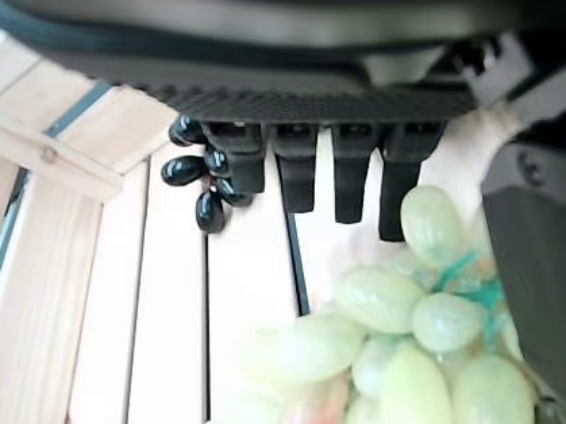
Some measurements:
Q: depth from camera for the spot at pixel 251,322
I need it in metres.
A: Approx. 0.204 metres
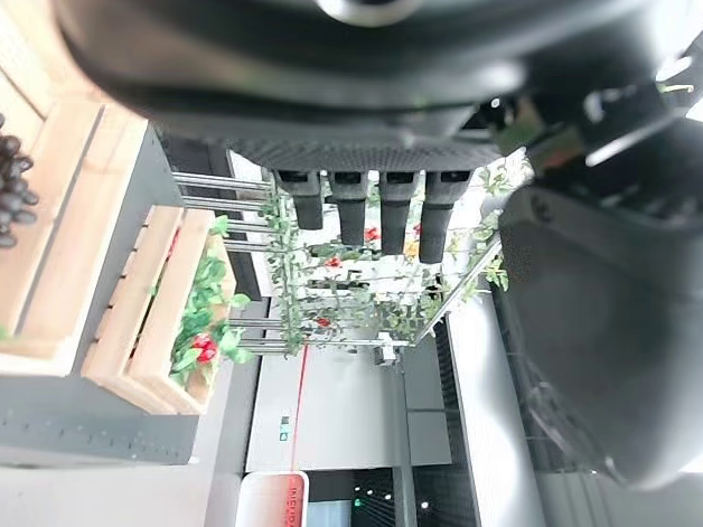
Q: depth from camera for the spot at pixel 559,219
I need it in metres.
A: Approx. 0.072 metres
